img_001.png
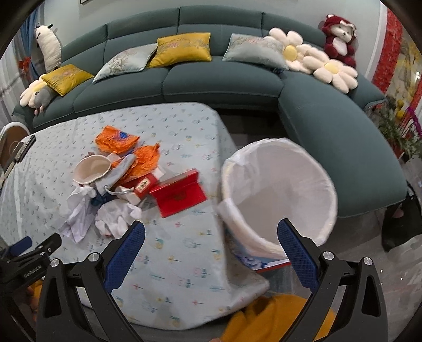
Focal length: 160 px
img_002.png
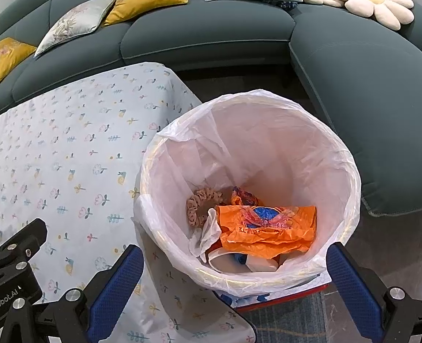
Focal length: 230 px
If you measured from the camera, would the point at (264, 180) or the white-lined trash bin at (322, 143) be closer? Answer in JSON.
{"result": "white-lined trash bin at (322, 143)"}
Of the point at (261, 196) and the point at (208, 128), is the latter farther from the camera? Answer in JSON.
{"result": false}
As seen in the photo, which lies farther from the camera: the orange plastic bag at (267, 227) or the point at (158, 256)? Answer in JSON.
{"result": "orange plastic bag at (267, 227)"}
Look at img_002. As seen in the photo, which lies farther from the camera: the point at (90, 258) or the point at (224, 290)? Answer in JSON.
{"result": "point at (90, 258)"}
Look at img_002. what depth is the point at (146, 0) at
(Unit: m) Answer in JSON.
{"result_m": 0.805}
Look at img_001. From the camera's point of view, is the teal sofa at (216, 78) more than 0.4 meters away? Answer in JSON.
{"result": true}
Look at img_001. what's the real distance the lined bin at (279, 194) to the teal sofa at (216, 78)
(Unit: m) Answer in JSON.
{"result_m": 0.711}
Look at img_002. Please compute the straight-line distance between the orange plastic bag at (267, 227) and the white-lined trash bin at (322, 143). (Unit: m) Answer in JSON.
{"result_m": 0.144}
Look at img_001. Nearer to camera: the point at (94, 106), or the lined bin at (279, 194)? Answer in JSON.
{"result": "lined bin at (279, 194)"}
